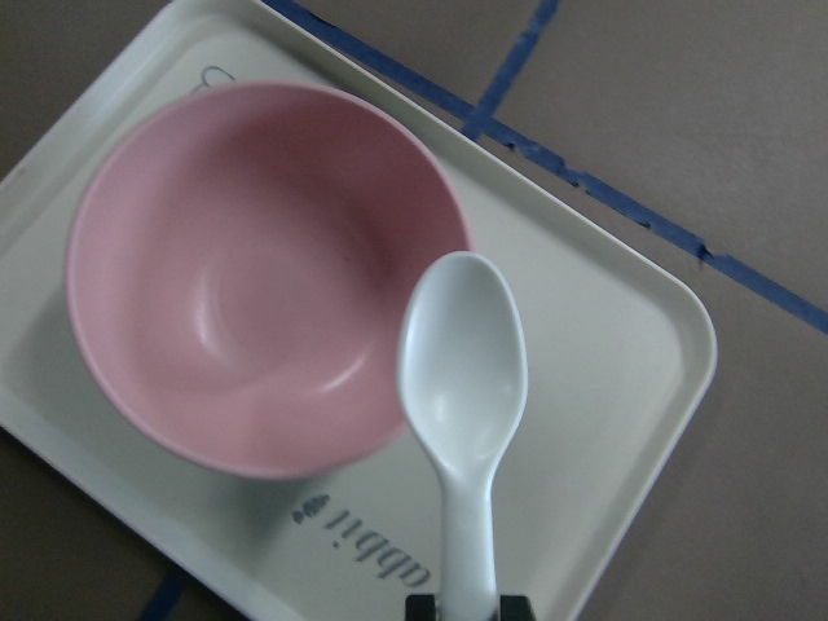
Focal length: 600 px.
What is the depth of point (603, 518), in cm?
26.0
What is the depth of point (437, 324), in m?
0.172
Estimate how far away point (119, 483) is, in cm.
25.2
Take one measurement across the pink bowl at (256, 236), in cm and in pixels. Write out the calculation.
Physical size ≈ 13.6 cm
Edges: (191, 459), (323, 88)
Size in the image = sqrt((323 - 191)^2 + (459 - 88)^2) = 394 px
